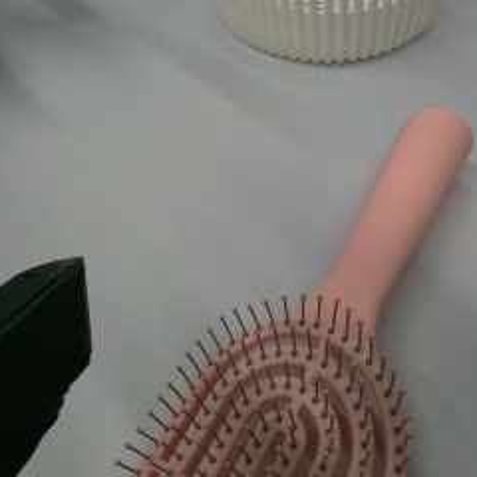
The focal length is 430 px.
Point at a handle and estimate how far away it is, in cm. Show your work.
Pixel: (406, 203)
Edges: (365, 199), (424, 229)
Span in the image = √((424 − 365)² + (229 − 199)²) = 66 px
Actual span ≈ 2.4 cm
Depth = focal length × actual span ÷ span in the image = 430 × 2.4 ÷ 66 = 15.6 cm
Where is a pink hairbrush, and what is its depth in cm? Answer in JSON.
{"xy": [332, 366], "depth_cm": 13.1}
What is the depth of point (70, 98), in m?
0.268
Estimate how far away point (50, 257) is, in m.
0.193
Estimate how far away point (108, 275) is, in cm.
18.3
